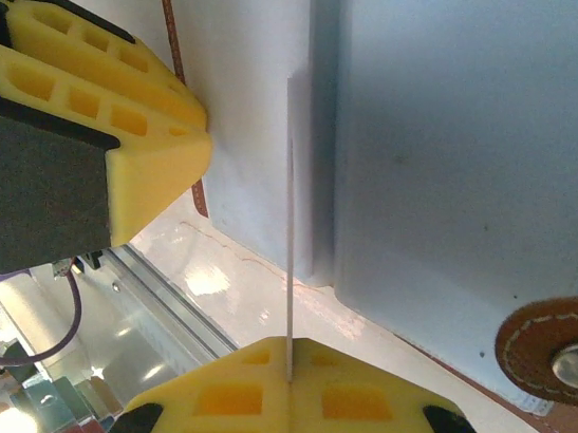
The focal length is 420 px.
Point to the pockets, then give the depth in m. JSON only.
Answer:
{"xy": [458, 146], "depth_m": 0.085}

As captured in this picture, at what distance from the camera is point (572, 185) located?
0.243 ft

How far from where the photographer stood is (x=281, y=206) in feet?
0.43

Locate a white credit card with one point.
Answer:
(290, 220)

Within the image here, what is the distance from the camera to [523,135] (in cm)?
7.6

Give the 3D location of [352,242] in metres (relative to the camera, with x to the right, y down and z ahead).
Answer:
(0.018, 0.008, 0.121)

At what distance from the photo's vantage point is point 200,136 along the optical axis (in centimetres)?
12.5

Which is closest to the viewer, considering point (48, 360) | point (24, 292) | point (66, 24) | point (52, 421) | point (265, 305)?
point (66, 24)

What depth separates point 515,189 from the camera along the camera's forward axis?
0.08 m

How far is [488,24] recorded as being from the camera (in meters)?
0.07

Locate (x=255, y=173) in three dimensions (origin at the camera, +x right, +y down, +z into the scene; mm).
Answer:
(-11, -14, 134)

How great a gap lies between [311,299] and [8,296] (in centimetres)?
76.7

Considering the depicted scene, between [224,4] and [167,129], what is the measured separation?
0.122 ft

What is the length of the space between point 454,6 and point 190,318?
0.25 meters

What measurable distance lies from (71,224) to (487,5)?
108 millimetres

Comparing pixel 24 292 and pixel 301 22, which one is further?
pixel 24 292

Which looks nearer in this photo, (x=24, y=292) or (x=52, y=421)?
(x=52, y=421)

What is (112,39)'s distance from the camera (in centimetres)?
13.0

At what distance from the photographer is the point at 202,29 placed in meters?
0.12
